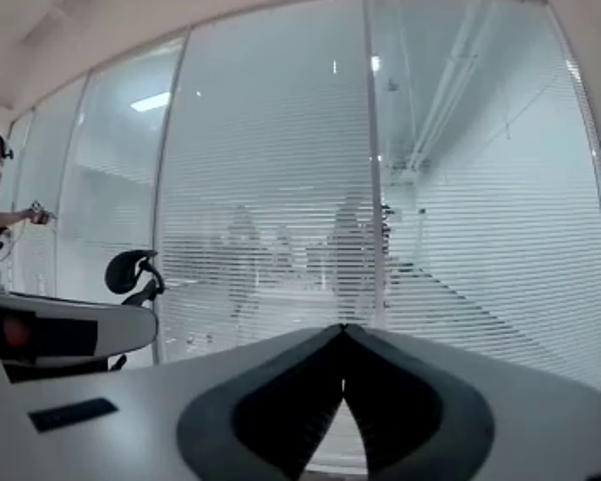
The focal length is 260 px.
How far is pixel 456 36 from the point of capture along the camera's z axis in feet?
2.706

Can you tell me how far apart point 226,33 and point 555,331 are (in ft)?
7.169

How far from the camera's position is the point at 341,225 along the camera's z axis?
3.270ft

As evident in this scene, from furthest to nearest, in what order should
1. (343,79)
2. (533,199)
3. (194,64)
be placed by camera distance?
(194,64) > (343,79) > (533,199)

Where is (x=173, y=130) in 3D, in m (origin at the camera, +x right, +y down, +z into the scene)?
(-0.686, -0.550, 1.248)

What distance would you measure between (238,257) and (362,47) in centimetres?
111.0

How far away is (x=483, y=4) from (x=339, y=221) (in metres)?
1.362

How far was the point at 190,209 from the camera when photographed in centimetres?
120.2

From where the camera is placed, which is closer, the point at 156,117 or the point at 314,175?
the point at 314,175

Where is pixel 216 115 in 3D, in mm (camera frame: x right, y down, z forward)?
(-431, -597, 1171)

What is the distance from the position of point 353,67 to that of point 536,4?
115.6 cm

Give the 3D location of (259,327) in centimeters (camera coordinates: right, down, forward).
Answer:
(-17.6, 36.7, 109.9)

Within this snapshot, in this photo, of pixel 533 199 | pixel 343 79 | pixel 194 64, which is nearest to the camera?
pixel 533 199

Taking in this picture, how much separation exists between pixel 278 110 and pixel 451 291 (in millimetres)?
1057

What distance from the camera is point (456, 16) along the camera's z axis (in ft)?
2.675

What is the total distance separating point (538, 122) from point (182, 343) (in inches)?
75.34

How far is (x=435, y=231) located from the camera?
894 mm

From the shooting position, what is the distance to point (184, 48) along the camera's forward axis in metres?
1.263

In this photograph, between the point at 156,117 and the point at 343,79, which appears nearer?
the point at 343,79

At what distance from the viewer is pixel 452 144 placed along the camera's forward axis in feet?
2.825

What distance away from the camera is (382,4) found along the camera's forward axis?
92.3 centimetres

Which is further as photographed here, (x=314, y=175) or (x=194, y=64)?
(x=194, y=64)

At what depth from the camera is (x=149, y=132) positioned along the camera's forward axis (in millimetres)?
1303
